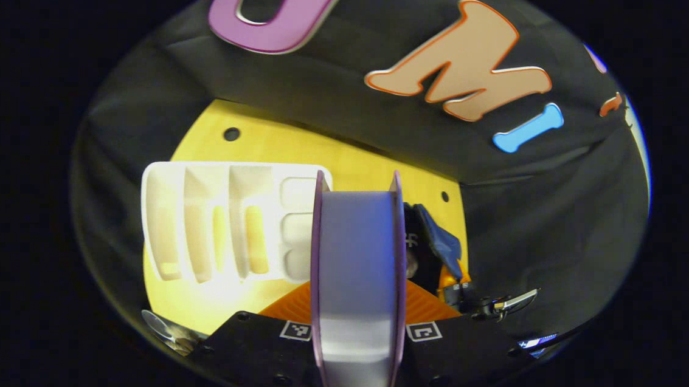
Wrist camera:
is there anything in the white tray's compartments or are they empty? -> they look empty
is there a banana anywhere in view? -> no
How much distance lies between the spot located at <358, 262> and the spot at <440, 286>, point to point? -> 36.3 cm
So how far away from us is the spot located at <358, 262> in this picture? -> 7.9 cm
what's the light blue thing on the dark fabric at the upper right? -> a letter i
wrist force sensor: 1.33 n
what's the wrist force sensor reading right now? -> 1.33 n
